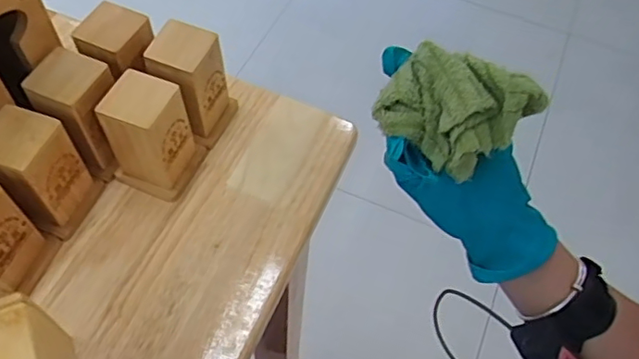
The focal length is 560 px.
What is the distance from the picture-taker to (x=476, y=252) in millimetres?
411

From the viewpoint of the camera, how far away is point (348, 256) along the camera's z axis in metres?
1.314

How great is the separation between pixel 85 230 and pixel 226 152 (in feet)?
0.405

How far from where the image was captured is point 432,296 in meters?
1.300

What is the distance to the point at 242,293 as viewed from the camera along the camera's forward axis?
1.316 ft

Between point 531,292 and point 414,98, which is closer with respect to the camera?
point 414,98

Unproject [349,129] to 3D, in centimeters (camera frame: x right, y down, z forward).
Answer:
(2.6, -4.4, 48.5)

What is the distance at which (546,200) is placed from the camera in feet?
5.901

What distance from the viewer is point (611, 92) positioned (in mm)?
1643

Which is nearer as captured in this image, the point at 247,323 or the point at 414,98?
the point at 414,98

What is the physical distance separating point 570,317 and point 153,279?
309mm

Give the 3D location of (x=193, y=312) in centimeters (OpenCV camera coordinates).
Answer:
(-8.9, 9.3, 39.3)

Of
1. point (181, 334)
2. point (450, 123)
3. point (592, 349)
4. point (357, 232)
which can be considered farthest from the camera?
point (357, 232)

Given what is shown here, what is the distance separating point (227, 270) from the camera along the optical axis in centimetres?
41.0

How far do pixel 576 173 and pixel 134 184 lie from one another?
5.291ft

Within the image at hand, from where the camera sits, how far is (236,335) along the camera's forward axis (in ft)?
1.259

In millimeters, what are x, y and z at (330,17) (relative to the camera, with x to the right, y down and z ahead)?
(33, -508, 1751)

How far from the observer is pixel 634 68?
5.456 ft

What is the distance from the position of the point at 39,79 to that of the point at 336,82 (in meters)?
1.503

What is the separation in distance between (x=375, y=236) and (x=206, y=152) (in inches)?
35.77

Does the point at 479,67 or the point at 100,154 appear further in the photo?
the point at 100,154

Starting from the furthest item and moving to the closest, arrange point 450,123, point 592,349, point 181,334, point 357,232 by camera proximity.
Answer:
point 357,232 → point 592,349 → point 181,334 → point 450,123

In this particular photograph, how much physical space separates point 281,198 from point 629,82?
1.565 m
